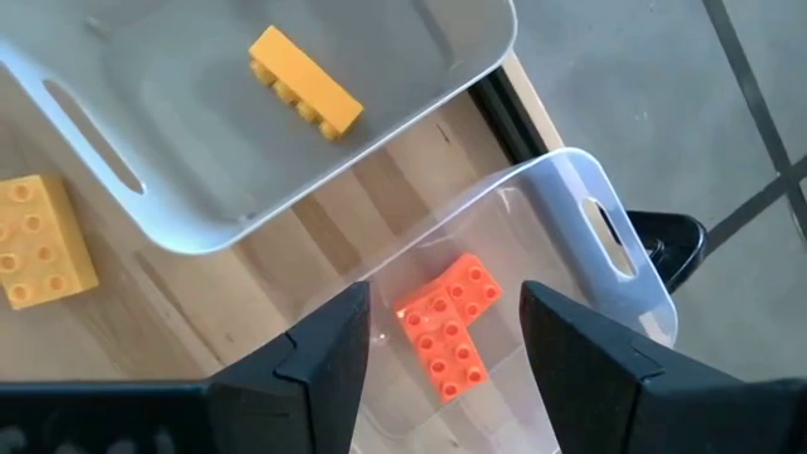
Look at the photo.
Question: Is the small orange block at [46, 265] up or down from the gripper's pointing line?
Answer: down

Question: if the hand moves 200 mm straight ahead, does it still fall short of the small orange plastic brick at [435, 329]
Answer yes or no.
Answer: no

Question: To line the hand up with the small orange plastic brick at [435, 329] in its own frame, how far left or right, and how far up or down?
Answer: right 0.3 cm, down 8.1 cm

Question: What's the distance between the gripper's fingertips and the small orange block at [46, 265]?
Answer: approx 22.0 cm

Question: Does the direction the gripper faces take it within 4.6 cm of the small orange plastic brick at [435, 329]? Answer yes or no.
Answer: no

